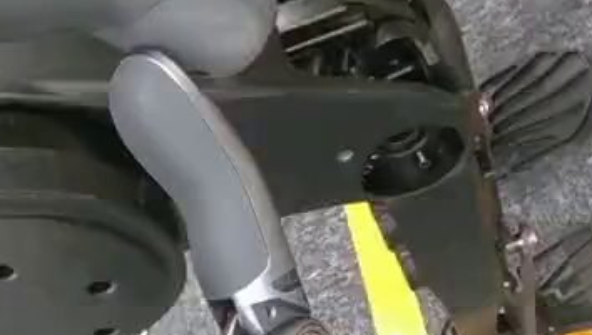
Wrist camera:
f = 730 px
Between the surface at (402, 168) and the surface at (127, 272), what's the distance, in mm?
approx. 146 millimetres

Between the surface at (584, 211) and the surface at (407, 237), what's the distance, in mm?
approx. 332 millimetres

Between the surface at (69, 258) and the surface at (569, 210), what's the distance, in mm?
approx. 541 millimetres

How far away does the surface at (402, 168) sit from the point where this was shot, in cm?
approx. 33 centimetres

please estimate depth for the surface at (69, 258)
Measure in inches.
approx. 9 inches

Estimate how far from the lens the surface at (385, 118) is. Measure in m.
approx. 0.29 metres

